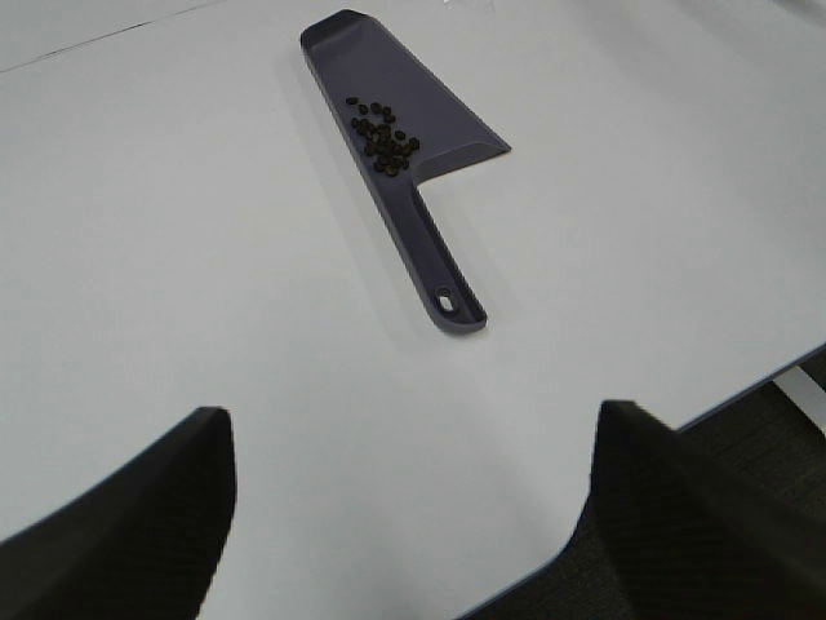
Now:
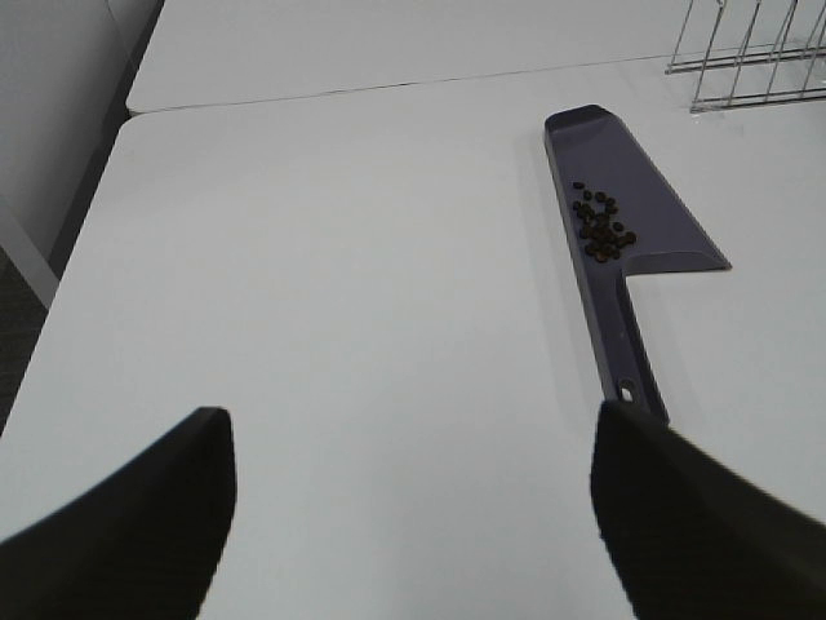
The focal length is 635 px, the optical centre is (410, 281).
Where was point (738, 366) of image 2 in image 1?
[536, 243]
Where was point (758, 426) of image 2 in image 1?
[563, 295]
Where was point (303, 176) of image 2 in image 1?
[42, 161]
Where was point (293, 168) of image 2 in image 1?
[27, 155]
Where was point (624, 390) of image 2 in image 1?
[441, 298]
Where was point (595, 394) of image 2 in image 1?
[417, 310]
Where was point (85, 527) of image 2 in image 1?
on the gripper
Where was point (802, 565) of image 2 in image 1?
on the gripper
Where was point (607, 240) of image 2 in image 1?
[393, 152]
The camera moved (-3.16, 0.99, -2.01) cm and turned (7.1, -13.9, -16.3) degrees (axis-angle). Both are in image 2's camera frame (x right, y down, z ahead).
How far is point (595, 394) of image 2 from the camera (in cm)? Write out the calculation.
Same point in image 1: (417, 310)
Lens distortion: small
Without the rotation = (417, 310) rotated by (-7.1, 13.9, 16.3) degrees = (553, 415)
Shift in x = 553 − 595 = -42 px
Pixels from centre = 553 − 410 = 143 px
Depth = (focal length × move right − pixels from centre × move ahead) / shift = (635 × (-3.16) − 143 × (-2.01)) / (-42) = (-2006.6 − (-287.43)) / (-42) = -1719.17 / (-42) = 40.9 cm
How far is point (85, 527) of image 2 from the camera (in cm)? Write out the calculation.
Same point in image 1: it moves with the camera, so can't triangulate
Estimated depth ≈ 7.8 cm
